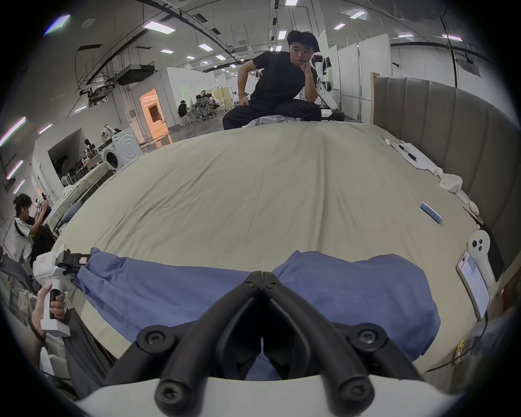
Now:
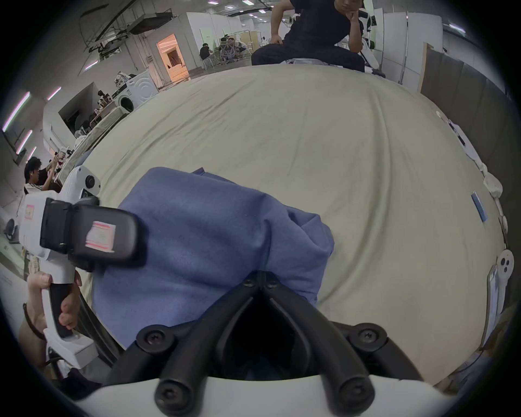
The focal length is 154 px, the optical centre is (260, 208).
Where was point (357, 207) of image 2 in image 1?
[293, 254]
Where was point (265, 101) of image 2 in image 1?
[232, 176]
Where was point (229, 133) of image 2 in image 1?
[205, 209]
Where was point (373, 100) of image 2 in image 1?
[321, 154]
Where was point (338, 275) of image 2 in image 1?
hidden
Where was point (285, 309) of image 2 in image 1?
on the gripper
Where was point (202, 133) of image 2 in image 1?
[185, 207]
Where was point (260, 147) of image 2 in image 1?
[226, 220]
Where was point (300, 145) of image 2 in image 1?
[254, 216]
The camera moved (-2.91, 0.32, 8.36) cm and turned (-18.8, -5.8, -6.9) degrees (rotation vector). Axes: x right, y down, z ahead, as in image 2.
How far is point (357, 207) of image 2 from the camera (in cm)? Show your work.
In image 1: (293, 254)
Lens distortion: too large to triangulate
Depth by eye ≈ 12.8 cm
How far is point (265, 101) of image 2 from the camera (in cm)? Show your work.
In image 1: (232, 176)
Lens distortion: too large to triangulate
Depth by eye ≈ 26.8 cm
